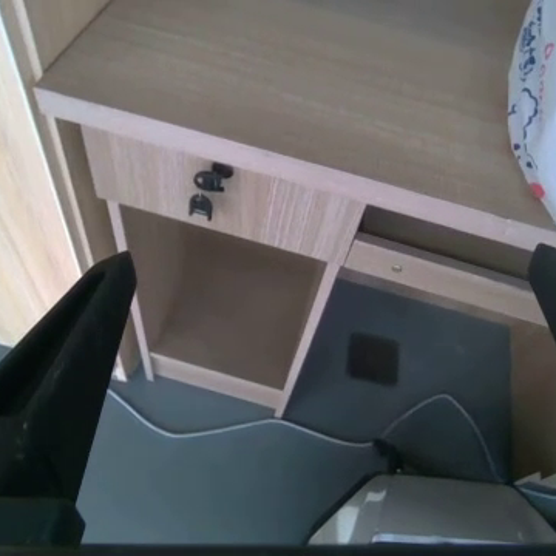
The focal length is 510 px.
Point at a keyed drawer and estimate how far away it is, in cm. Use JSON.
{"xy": [271, 210], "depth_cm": 53.1}
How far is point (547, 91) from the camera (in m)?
0.421
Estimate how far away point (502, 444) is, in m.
1.063
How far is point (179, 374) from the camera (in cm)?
102.1
